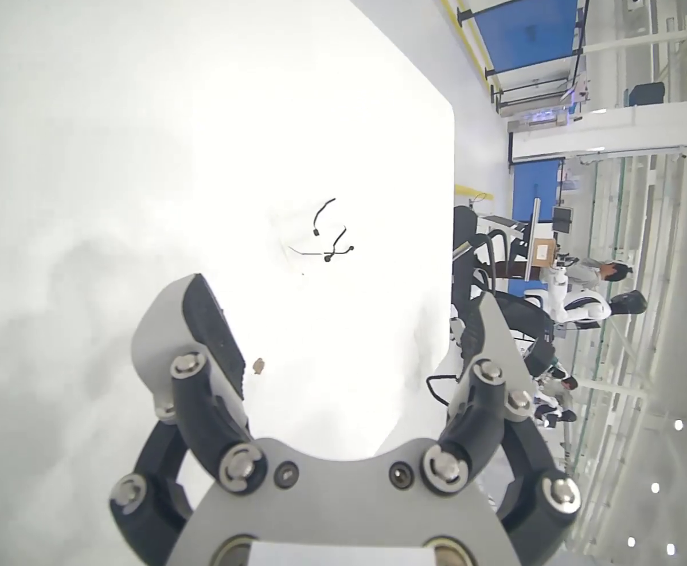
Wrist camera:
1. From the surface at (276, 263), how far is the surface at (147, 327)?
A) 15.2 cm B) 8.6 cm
A)
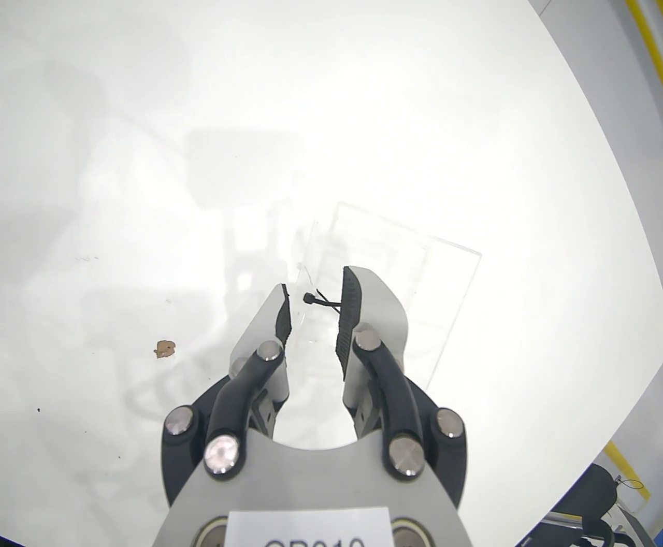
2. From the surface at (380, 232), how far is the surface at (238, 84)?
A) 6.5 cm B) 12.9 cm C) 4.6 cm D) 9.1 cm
B)
